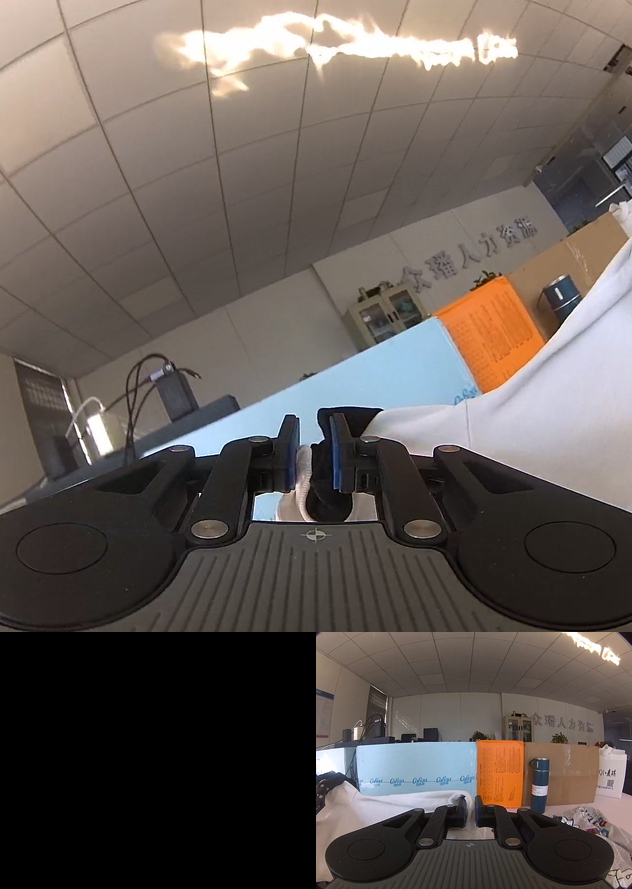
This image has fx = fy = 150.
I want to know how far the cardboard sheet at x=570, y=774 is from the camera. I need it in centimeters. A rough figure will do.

53

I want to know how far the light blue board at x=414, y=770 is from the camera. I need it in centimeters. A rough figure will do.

49

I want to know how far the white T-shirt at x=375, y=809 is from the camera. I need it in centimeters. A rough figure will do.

15

